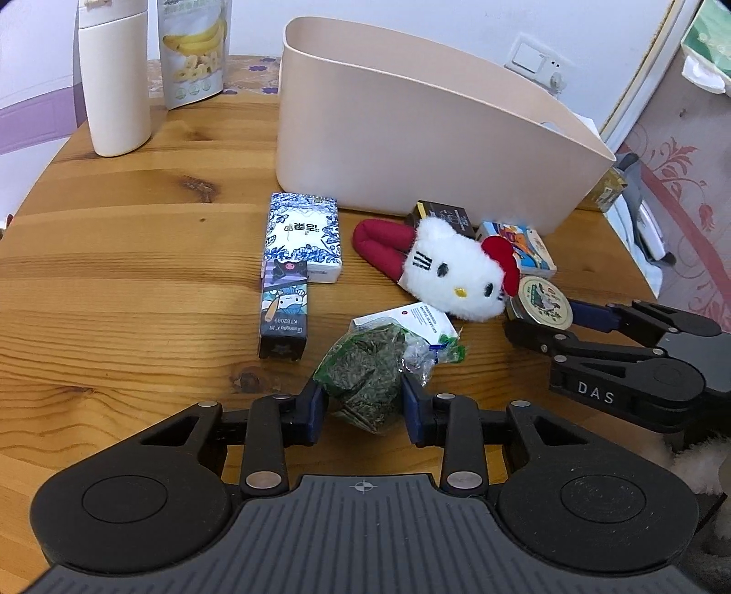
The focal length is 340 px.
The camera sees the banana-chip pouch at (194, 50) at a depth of 0.269 meters.
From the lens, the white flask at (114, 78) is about 0.178 meters away.
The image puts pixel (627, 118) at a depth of 0.606 meters.
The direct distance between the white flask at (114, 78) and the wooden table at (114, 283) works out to 0.179 meters.
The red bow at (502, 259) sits 0.189 meters from the camera.
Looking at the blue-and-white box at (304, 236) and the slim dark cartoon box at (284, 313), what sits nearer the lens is the slim dark cartoon box.
